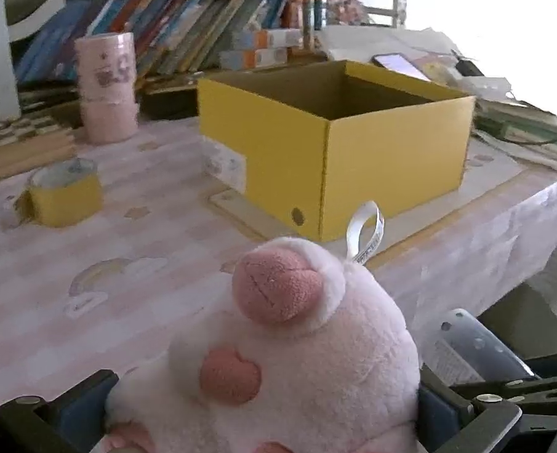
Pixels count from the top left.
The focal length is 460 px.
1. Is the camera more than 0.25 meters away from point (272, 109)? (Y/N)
Y
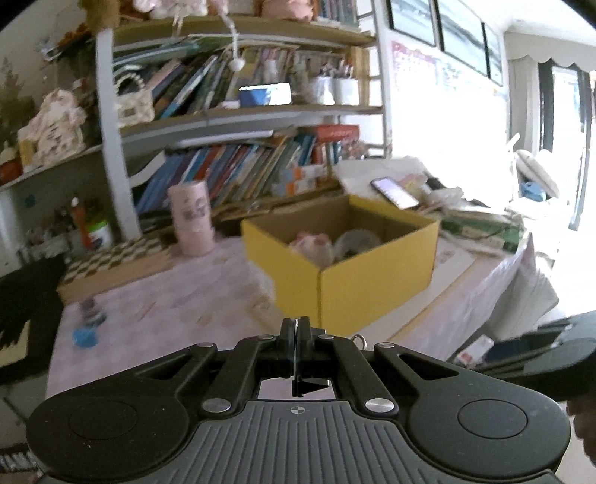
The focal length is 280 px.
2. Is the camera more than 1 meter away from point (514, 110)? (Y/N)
Y
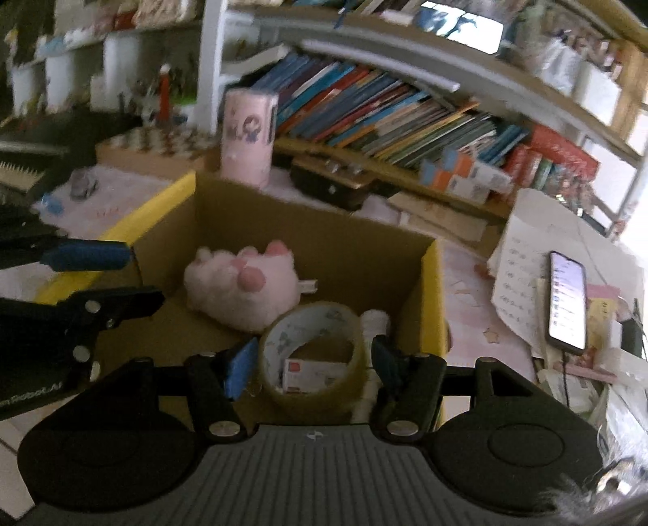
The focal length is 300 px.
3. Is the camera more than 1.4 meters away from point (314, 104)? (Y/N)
N
